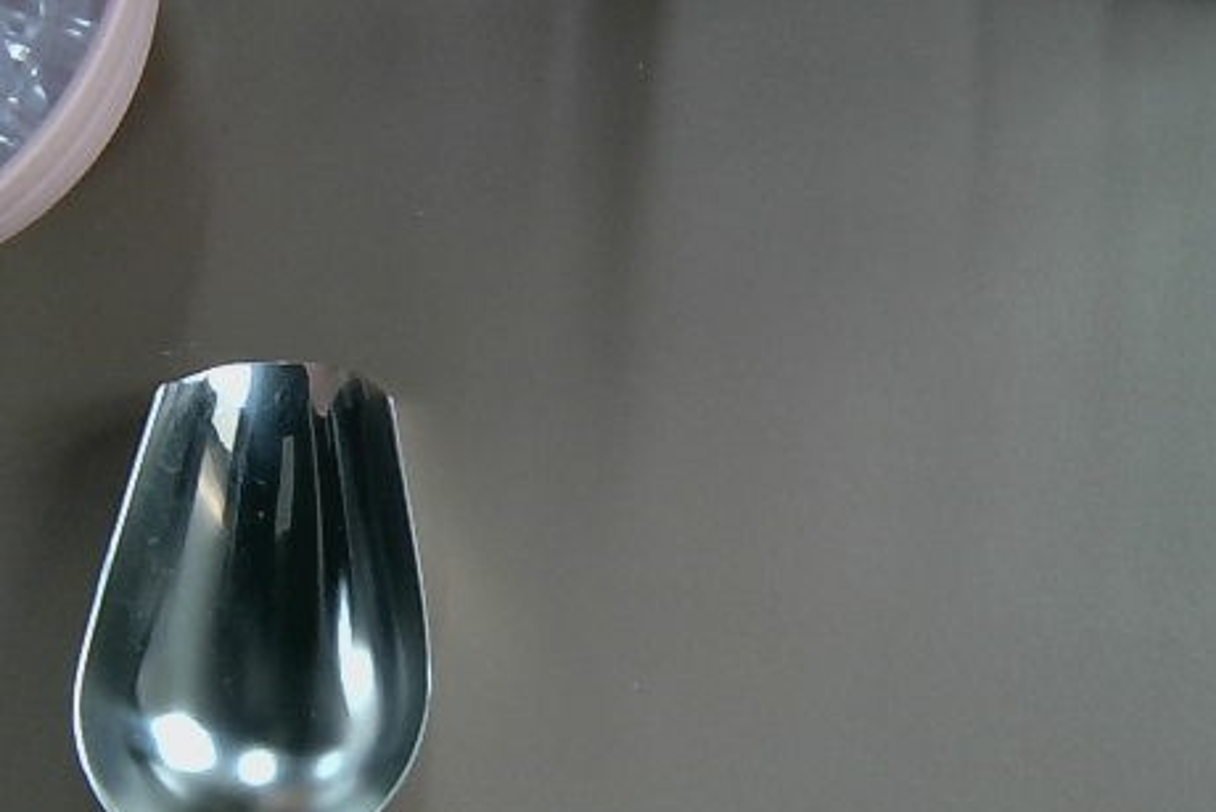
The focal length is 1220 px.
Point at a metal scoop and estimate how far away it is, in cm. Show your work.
Position in the image: (252, 683)
Endpoints: (74, 694), (402, 776)
Size in the image = sqrt((402 - 74)**2 + (776 - 694)**2) = 338 px
True size ~ 9.4 cm
Distance from the camera = focal length * true size / size in the image = 1220 * 9.4 / 338 = 33.9 cm
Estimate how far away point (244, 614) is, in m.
0.353
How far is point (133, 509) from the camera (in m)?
0.352
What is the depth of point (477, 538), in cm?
38.0
